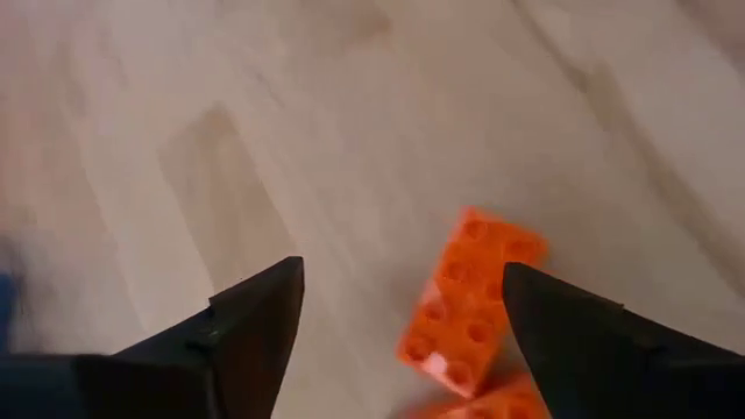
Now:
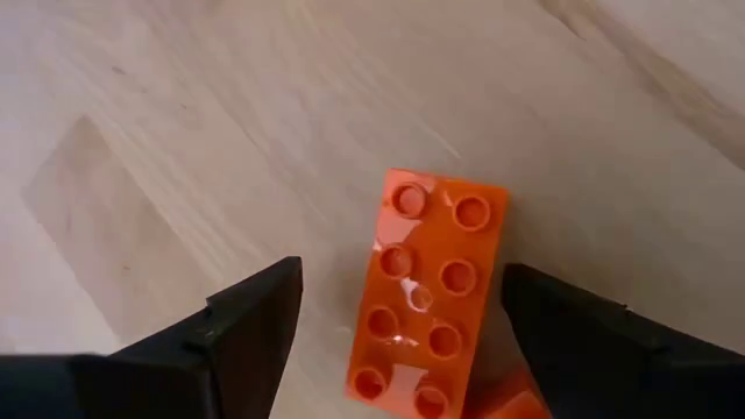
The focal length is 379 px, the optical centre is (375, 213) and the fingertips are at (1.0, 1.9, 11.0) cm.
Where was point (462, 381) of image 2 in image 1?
[484, 361]
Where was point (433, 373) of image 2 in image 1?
[465, 352]
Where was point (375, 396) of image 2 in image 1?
[420, 361]
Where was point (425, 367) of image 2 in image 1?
[460, 347]
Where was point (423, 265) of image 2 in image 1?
[473, 278]
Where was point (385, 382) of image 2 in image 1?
[429, 353]
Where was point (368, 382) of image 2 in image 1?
[416, 350]
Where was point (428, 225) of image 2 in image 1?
[485, 249]
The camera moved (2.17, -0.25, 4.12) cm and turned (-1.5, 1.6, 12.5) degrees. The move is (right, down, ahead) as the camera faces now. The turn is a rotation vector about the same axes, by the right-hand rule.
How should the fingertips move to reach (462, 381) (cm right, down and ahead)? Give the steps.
In image 1: (484, 361)
Lens distortion: small
Without the rotation = (484, 361) rotated by (1.5, -1.6, -12.5) degrees = (500, 323)
Disparity in y = 323 - 381 = -58 px
Pixels from centre = 323 - 213 = 110 px
Depth = (focal length × move down - pixels from centre × move ahead) / disparity = (379 × (-0.25) - 110 × 4.12) / (-58) = (-94.75 - 453.2) / (-58) = -547.95 / (-58) = 9.4 cm
Right of the camera = (x - centre x) × depth / focal length = (462 - 375) × 9.4 / 379 = 2.2 cm
Down from the camera = (y - centre y) × depth / focal length = (381 - 213) × 9.4 / 379 = 4.2 cm
Offset = (right, down, depth) - fingertips = (2.2, 4.2, 9.4) - (1.0, 1.9, 11.0) = (1.2, 2.3, -1.6) cm
Would the fingertips close on that exact spot? maybe
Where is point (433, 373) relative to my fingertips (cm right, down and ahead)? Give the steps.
In image 1: (465, 352)
Lens distortion: small
Without the rotation = (465, 352) rotated by (1.5, -1.6, -12.5) degrees = (480, 319)
Disparity in y = 319 - 373 = -54 px
Pixels from centre = 319 - 213 = 106 px
Depth = (focal length × move down - pixels from centre × move ahead) / disparity = (379 × (-0.25) - 106 × 4.12) / (-54) = (-94.75 - 436.72) / (-54) = -531.47 / (-54) = 9.8 cm
Right of the camera = (x - centre x) × depth / focal length = (433 - 375) × 9.8 / 379 = 1.5 cm
Down from the camera = (y - centre y) × depth / focal length = (373 - 213) × 9.8 / 379 = 4.1 cm
Offset = (right, down, depth) - fingertips = (1.5, 4.1, 9.8) - (1.0, 1.9, 11.0) = (0.5, 2.2, -1.2) cm
Would the fingertips close on that exact spot? maybe
